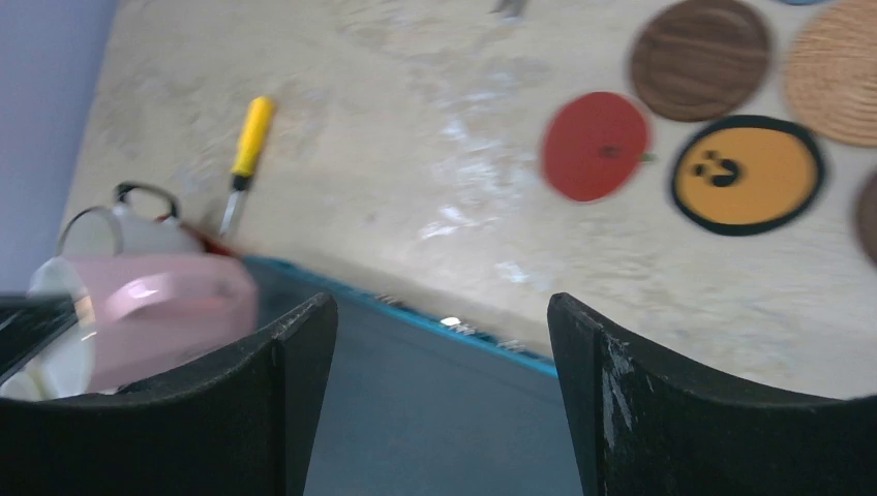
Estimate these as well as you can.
Left or right: where is the red coaster seen at [595, 144] relative to the jaws? Answer: Right
Left or right: where is the pink cup seen at [165, 307] relative to the jaws? Answer: Left
Left or right: where is the dark brown coaster seen at [701, 49] relative to the jaws? Answer: Right
Left or right: where is the black handle seen at [126, 186] relative to the jaws? Answer: Left
